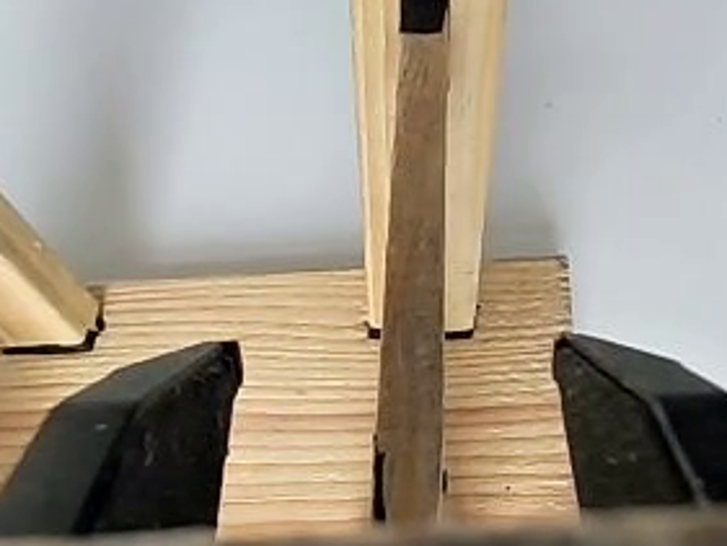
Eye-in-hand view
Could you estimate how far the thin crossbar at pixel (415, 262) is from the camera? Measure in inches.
4.6
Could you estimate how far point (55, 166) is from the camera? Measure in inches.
13.9
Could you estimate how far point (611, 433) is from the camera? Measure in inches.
3.5
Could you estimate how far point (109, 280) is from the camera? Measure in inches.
12.3
